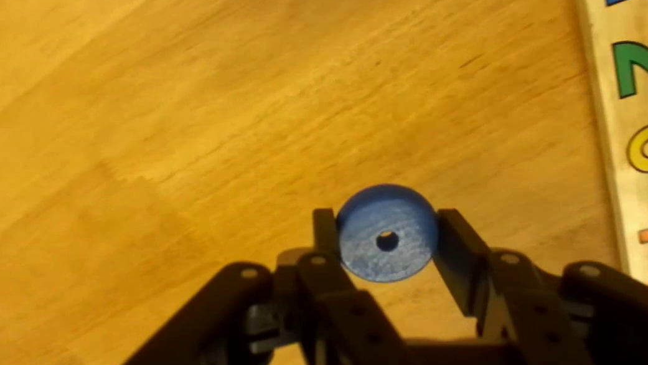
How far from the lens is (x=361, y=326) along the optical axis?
91 mm

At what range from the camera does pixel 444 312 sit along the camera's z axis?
0.969 feet

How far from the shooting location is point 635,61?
22.2 cm

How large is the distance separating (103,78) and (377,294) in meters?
0.210

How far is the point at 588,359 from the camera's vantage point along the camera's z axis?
0.271 ft

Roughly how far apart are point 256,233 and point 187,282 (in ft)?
0.209

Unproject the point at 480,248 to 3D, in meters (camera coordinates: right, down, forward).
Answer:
(0.047, 0.020, 0.138)

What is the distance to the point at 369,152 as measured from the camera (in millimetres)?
259

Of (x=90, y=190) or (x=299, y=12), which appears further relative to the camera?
(x=90, y=190)

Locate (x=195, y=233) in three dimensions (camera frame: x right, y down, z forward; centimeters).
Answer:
(-8.2, 3.3, 28.9)

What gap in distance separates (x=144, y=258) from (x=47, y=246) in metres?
0.068

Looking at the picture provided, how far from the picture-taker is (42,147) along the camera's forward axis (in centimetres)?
27.6

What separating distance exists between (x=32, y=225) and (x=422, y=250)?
0.267 meters

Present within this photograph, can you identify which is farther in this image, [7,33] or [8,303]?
[8,303]

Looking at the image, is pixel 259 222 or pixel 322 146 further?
pixel 259 222

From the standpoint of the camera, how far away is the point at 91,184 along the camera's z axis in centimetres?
28.2

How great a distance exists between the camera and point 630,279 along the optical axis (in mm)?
120
